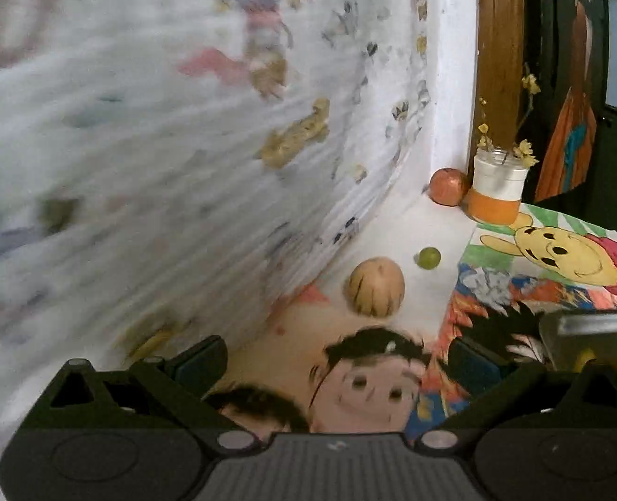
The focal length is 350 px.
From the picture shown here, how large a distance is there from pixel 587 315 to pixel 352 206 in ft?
0.844

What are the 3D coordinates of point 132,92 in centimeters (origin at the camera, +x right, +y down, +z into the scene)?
(-7.0, -6.1, 11.4)

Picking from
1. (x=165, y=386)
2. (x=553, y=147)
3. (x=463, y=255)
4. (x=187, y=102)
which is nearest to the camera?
(x=165, y=386)

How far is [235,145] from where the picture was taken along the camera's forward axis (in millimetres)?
168

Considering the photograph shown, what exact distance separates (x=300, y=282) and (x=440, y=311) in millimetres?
133

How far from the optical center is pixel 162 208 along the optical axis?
0.143m

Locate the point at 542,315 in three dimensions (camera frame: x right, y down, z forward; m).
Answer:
(0.228, 0.064, 0.280)

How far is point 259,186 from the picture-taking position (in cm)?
19.1

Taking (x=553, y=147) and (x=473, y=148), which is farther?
(x=553, y=147)

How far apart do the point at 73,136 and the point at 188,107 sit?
5.4cm

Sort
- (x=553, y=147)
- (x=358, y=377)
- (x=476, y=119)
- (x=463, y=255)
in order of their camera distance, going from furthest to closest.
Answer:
(x=553, y=147)
(x=476, y=119)
(x=463, y=255)
(x=358, y=377)

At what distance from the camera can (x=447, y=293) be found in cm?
32.4

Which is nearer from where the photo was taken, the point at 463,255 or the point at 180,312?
the point at 180,312

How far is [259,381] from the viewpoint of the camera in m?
0.231

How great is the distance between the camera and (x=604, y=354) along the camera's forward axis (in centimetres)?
21.8

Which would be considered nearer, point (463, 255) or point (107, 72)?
point (107, 72)

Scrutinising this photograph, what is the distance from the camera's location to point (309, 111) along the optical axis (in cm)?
20.8

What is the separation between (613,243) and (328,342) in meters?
0.488

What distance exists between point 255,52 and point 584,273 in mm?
441

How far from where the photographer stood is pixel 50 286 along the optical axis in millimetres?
107

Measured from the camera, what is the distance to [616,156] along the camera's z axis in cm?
119.4

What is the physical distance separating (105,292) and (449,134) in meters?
0.567

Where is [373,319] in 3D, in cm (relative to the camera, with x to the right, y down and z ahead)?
(5.5, 6.0, 29.2)
